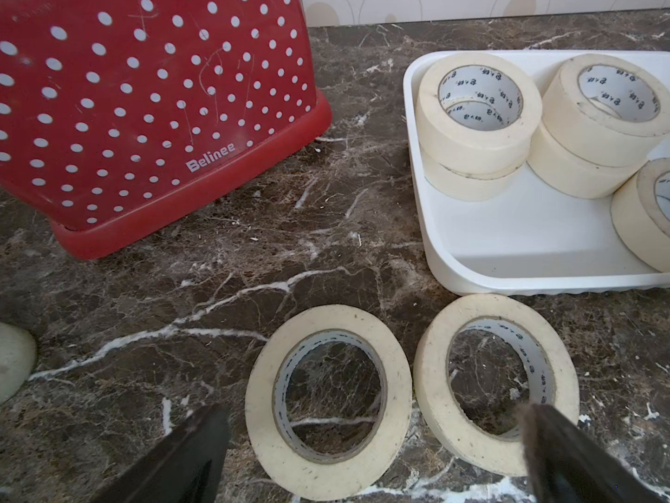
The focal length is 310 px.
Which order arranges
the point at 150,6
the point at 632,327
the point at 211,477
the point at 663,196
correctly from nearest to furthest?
the point at 211,477 < the point at 150,6 < the point at 632,327 < the point at 663,196

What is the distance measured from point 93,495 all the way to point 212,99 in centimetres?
28.1

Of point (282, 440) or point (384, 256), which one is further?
point (384, 256)

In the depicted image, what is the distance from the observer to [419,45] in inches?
17.02

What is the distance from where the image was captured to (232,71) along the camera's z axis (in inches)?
9.92

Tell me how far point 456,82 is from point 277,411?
32.3cm

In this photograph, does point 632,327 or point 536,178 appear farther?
point 536,178

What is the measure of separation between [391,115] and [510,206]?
6.93 inches

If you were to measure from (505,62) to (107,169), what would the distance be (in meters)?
0.365

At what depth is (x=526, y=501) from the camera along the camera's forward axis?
0.703ft

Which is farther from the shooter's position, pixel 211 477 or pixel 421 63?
pixel 421 63

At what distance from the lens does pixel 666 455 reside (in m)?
0.214

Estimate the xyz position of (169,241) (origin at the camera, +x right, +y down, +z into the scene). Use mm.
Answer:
(-156, -9, 325)

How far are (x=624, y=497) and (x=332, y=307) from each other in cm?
20.1

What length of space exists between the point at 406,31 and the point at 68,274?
49.1 centimetres

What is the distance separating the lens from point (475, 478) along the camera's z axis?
223 millimetres

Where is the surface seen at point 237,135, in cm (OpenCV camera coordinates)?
(-8.5, -9.9, 29.5)

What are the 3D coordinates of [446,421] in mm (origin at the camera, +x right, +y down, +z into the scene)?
(77, 109, 208)

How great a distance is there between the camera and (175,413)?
262 millimetres

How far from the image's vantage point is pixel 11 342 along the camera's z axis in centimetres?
27.6

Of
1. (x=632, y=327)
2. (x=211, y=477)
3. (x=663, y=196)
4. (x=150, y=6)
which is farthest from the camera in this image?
(x=663, y=196)

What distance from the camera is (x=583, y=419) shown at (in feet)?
0.753

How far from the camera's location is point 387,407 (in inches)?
8.48
